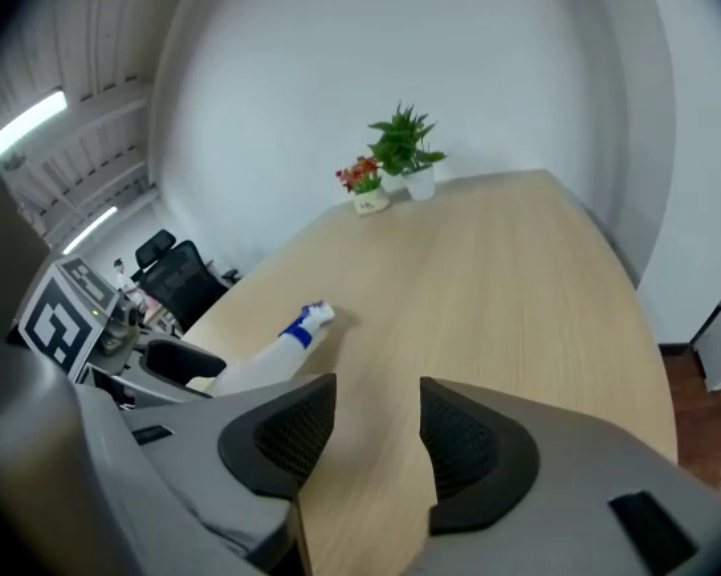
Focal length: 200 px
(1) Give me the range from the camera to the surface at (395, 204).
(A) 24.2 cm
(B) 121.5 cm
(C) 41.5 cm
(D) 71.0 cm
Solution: D
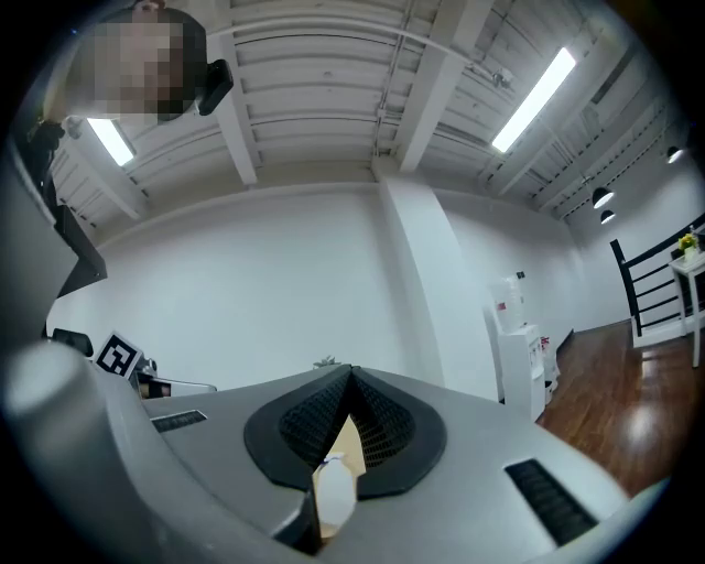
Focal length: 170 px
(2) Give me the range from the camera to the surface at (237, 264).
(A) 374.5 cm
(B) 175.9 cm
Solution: B
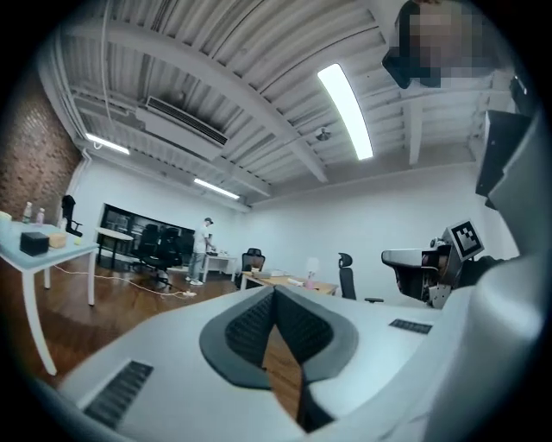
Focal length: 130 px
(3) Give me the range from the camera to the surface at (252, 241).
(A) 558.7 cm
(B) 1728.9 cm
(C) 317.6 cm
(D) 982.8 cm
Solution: A
